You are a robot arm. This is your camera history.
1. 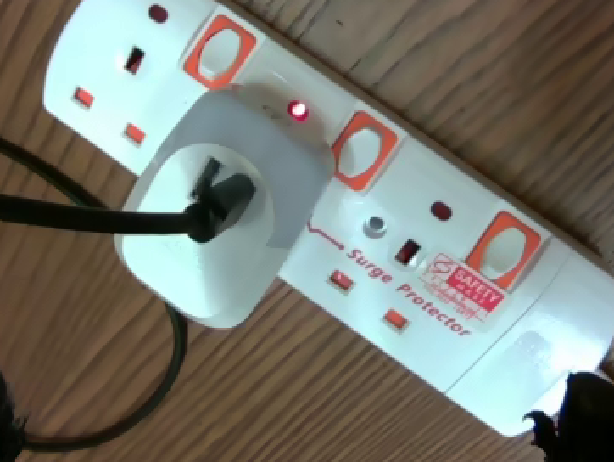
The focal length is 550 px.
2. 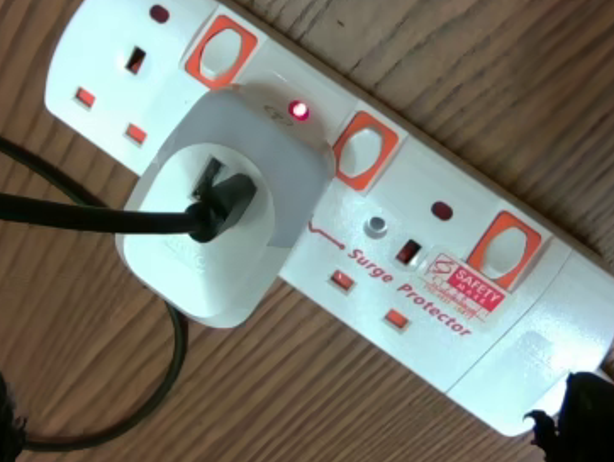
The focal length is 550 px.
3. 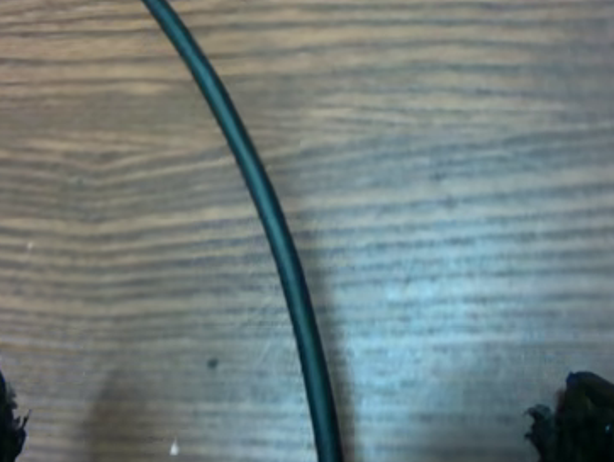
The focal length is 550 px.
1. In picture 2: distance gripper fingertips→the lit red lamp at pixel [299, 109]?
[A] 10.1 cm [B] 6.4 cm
A
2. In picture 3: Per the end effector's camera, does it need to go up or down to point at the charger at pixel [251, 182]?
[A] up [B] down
A
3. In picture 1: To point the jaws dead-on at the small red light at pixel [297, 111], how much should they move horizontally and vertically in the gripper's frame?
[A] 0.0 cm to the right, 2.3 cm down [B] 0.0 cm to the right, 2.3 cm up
B
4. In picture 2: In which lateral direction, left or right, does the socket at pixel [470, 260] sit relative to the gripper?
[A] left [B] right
B
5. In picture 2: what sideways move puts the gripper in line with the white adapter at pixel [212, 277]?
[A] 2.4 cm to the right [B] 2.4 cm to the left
B
